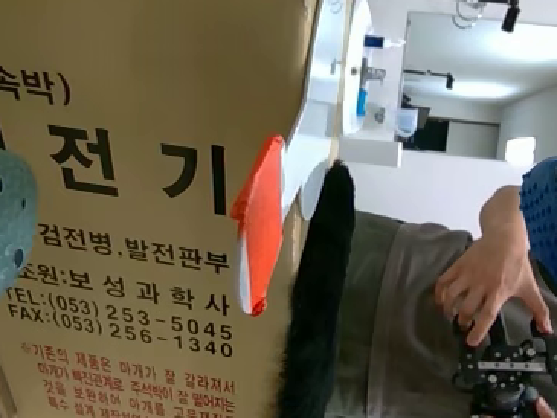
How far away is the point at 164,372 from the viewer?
0.192 meters

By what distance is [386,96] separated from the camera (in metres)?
2.464

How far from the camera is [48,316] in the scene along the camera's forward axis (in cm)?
19.0

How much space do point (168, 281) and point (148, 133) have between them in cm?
4.6

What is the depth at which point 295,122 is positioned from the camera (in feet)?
0.418

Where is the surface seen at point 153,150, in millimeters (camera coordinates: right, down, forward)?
(-29, -14, 141)

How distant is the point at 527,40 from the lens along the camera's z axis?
2.378m

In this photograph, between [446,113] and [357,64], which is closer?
[357,64]

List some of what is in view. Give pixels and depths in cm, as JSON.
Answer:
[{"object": "red handle", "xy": [260, 225], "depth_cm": 9.5}]

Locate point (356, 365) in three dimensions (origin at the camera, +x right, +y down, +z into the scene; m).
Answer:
(0.139, 0.275, 1.072)

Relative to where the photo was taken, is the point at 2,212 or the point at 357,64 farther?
the point at 357,64

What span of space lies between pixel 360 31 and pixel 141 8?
225.5 cm

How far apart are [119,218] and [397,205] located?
7.840ft

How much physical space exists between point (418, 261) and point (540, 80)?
1.835 metres

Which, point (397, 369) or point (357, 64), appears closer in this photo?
point (397, 369)

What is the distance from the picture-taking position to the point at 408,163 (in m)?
2.465

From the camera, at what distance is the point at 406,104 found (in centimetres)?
255.2

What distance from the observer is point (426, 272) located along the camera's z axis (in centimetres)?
104.1
